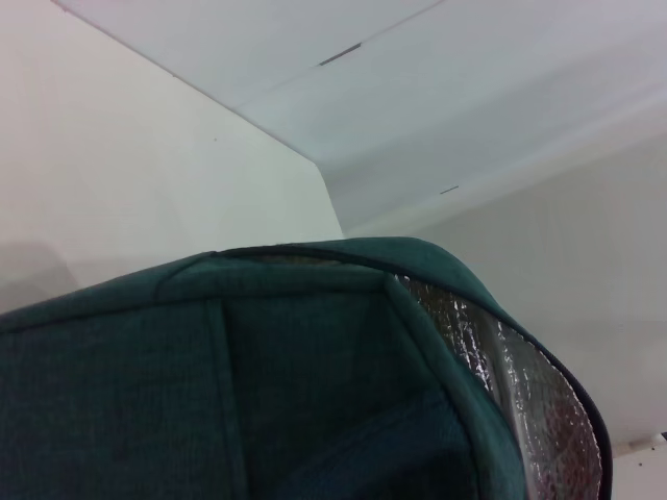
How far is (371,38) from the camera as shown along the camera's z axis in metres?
0.56

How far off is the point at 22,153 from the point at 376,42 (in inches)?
13.95

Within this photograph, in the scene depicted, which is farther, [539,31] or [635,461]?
[635,461]

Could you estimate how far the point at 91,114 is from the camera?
0.38 meters

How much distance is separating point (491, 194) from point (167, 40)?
100.4 centimetres

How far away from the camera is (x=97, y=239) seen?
339 mm

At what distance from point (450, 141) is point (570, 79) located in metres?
0.17

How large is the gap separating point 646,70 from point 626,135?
364 millimetres

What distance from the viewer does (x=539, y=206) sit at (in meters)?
1.40

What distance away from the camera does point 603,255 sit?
137.1cm

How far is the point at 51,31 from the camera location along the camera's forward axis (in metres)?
0.38

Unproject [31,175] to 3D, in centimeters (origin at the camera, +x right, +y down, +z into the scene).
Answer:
(-14.3, -3.8, 31.2)

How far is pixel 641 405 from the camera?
135.6 cm

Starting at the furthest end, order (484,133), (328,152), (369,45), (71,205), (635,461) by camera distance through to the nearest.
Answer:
(635,461)
(484,133)
(328,152)
(369,45)
(71,205)

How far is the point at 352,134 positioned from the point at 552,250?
0.79 metres

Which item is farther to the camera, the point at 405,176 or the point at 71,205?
the point at 405,176

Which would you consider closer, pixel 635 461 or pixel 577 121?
pixel 577 121

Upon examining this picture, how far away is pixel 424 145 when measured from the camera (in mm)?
900

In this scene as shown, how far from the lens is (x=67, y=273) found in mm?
306

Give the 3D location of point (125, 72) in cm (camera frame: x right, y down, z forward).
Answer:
(-14.1, -12.7, 44.9)

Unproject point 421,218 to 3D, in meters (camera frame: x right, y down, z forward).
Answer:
(0.202, -0.074, 1.349)

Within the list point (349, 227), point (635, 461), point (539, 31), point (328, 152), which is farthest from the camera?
point (635, 461)

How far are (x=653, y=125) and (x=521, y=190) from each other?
0.29 metres
